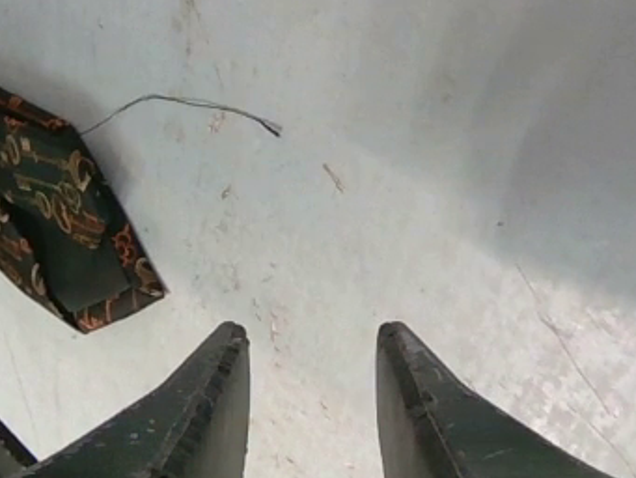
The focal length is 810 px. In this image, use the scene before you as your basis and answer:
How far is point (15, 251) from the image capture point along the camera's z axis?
275mm

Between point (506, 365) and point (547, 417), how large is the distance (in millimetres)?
13

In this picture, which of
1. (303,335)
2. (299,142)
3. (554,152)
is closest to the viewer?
(554,152)

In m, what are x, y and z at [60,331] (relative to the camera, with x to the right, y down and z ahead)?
(-0.097, 0.035, 0.301)

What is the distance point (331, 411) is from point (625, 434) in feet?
0.265

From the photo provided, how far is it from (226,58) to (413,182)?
0.054m

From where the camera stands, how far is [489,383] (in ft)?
0.563

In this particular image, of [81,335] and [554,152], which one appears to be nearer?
[554,152]

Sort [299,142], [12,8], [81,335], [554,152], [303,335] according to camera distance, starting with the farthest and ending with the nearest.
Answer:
[81,335], [12,8], [303,335], [299,142], [554,152]

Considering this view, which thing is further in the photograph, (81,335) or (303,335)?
(81,335)

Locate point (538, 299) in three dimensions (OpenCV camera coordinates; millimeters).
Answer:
(42, 12, 155)

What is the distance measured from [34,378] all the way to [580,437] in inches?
9.75

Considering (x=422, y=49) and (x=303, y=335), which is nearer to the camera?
(x=422, y=49)

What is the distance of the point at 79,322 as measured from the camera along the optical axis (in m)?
0.269

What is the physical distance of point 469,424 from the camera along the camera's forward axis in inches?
3.66

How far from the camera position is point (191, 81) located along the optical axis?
19.5cm

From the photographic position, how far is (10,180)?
0.825 feet

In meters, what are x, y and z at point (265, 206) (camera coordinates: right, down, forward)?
(-0.013, -0.008, 0.196)

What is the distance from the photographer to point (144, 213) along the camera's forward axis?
0.759ft

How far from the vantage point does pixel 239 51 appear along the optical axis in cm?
18.0

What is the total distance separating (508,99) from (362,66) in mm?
32

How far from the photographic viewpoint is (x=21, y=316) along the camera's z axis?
0.320 meters

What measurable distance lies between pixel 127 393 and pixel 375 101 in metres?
0.170
